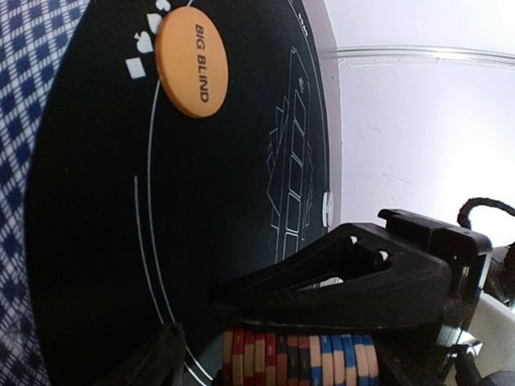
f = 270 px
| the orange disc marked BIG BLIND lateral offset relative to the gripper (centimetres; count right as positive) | -3.1 |
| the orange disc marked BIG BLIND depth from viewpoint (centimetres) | 9.3 |
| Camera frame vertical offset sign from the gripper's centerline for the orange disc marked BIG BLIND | up |
